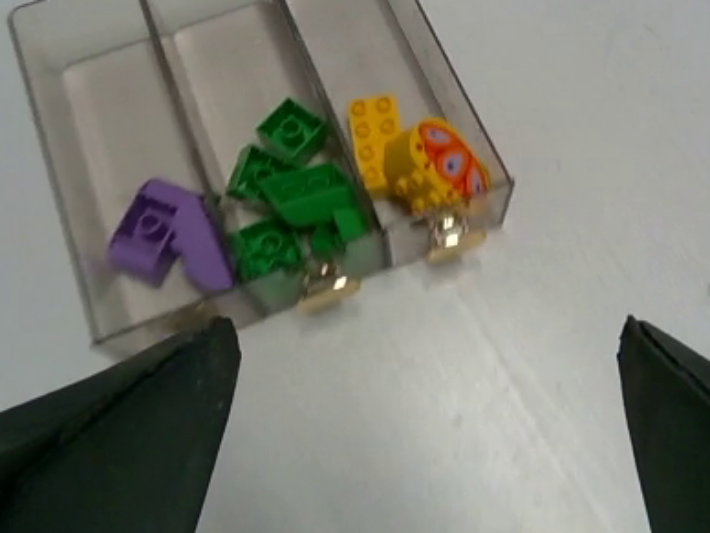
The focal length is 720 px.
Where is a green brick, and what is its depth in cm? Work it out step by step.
Location: (257, 167)
Edges: (245, 198), (269, 155)
Size in pixels = √((269 - 245)² + (198 - 155)²) = 49 px
True size ≈ 3.2 cm
Distance from the camera = focal length · true size / size in pixels = 720 · 3.2 / 49 = 47.0 cm
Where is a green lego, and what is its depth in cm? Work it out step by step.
Location: (293, 130)
Edges: (277, 151), (311, 113)
Size in pixels = √((311 - 277)² + (151 - 113)²) = 51 px
True size ≈ 3.3 cm
Distance from the camera = focal length · true size / size in pixels = 720 · 3.3 / 51 = 46.6 cm
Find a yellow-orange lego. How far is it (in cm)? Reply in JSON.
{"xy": [374, 118], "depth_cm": 46.2}
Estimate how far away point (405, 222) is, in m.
0.40
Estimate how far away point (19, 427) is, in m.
0.09
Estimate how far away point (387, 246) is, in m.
0.41
